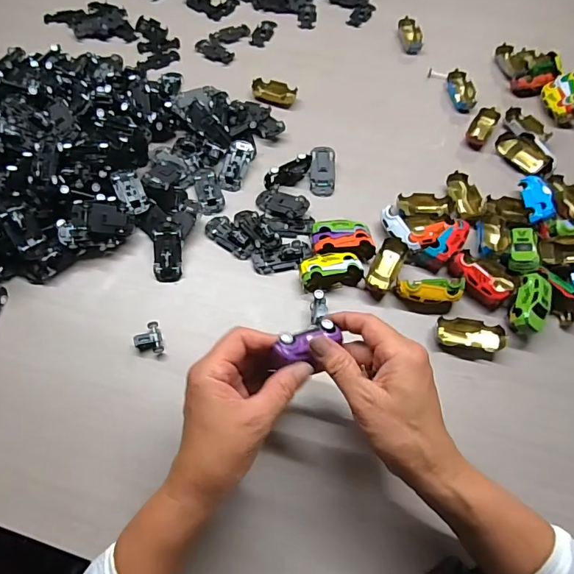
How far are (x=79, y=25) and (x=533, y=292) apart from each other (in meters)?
0.737

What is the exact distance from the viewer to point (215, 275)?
474 mm

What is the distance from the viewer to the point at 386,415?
292mm

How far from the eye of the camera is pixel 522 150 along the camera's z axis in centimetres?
58.5

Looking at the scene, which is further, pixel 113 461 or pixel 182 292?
pixel 182 292

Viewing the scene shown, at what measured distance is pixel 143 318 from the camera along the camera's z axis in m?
0.439

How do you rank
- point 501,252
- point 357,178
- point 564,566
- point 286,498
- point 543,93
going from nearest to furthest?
point 564,566, point 286,498, point 501,252, point 357,178, point 543,93

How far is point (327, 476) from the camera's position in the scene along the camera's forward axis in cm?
38.9

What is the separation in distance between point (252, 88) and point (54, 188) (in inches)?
12.18

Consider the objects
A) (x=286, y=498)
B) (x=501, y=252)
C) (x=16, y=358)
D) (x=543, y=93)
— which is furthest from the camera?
(x=543, y=93)

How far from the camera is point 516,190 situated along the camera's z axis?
21.64 inches

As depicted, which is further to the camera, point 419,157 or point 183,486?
point 419,157

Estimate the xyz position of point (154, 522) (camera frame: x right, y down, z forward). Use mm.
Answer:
(-91, 159, 284)

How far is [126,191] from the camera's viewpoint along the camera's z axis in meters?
0.482

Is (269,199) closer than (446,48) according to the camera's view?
Yes

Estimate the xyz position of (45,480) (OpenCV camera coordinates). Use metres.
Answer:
(-0.216, 0.173, 0.365)

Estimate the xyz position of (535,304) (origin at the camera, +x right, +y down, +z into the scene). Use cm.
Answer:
(23.8, 1.7, 44.2)

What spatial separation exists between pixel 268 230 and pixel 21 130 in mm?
291

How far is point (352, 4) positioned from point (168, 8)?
30.4cm

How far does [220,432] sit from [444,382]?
0.831ft

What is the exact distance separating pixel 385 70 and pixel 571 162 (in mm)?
284

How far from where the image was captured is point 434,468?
28.7cm

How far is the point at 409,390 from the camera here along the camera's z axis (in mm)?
298
